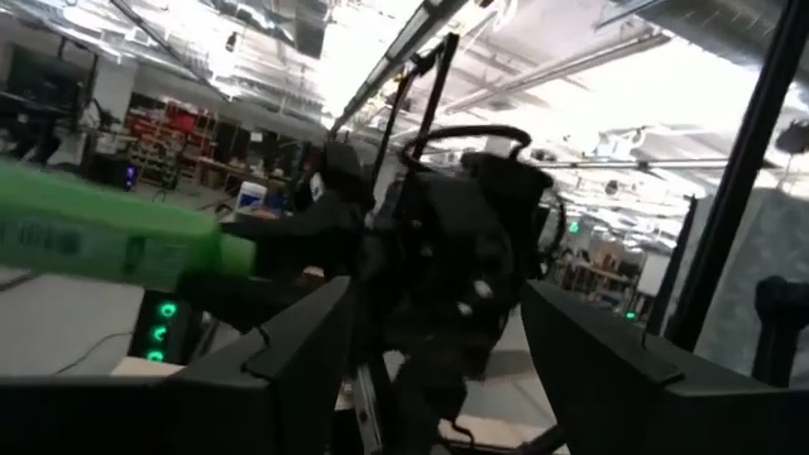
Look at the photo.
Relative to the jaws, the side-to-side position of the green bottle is 12.6 centimeters left.
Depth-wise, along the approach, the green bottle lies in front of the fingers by 5.7 centimeters.
